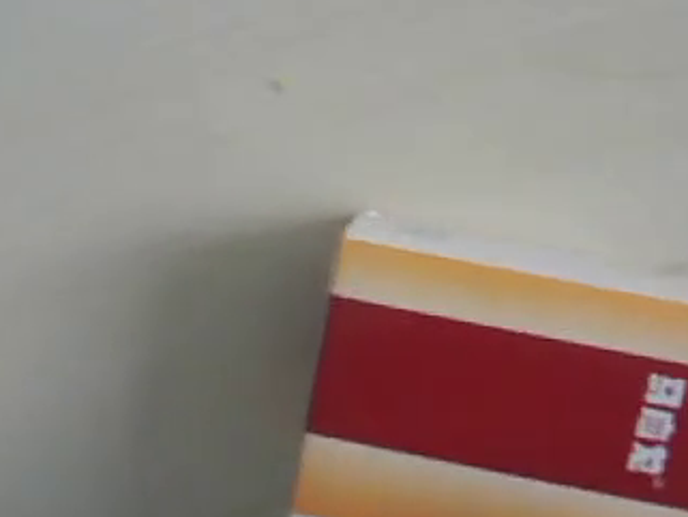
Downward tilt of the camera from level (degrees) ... 81°
